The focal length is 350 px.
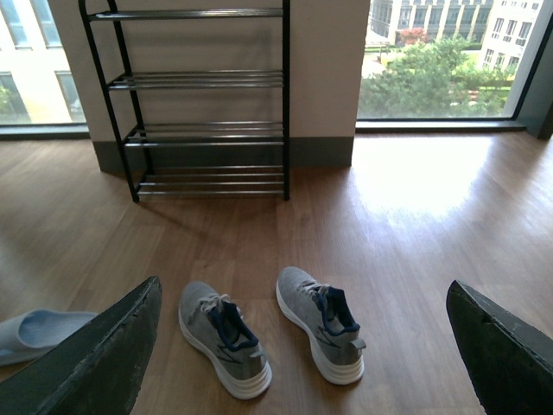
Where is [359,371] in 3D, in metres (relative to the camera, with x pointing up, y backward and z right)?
(-0.277, -0.593, 0.143)

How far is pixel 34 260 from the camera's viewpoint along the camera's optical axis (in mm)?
865

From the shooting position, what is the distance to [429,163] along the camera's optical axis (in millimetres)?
1330

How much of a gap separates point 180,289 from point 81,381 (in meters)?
0.754

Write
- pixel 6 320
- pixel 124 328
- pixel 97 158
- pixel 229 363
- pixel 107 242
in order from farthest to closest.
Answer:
pixel 97 158 → pixel 107 242 → pixel 6 320 → pixel 229 363 → pixel 124 328

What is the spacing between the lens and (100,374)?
69 millimetres

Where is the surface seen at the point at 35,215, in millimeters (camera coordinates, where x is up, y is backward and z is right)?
(-12, -1041, -736)

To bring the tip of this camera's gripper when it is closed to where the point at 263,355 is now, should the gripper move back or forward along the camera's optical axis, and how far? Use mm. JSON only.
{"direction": "forward", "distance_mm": 479}

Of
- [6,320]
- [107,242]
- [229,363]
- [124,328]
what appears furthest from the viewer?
[107,242]

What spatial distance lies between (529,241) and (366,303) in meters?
0.521

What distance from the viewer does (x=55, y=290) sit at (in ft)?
2.550

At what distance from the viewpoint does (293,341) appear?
2.201 ft

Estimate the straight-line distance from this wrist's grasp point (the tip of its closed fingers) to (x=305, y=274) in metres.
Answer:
0.636

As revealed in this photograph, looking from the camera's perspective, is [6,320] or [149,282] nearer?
[149,282]

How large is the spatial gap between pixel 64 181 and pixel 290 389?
110.3 cm

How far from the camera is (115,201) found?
3.659ft

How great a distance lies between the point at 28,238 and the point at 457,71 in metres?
1.786

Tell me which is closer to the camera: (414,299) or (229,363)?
(229,363)

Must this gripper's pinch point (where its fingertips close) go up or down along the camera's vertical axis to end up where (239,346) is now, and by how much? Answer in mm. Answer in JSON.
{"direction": "down", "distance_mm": 194}

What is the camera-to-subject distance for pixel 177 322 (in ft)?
2.311

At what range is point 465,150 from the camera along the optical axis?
56.31 inches

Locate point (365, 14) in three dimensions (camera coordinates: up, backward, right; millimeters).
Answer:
(578, -998, 261)

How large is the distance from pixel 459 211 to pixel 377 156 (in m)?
0.441

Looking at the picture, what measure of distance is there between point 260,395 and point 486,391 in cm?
57.6

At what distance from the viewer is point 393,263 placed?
0.847 meters

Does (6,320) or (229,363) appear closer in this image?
(229,363)

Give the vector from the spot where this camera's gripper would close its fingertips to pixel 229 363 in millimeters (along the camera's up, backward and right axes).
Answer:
(-228, -466, -86)
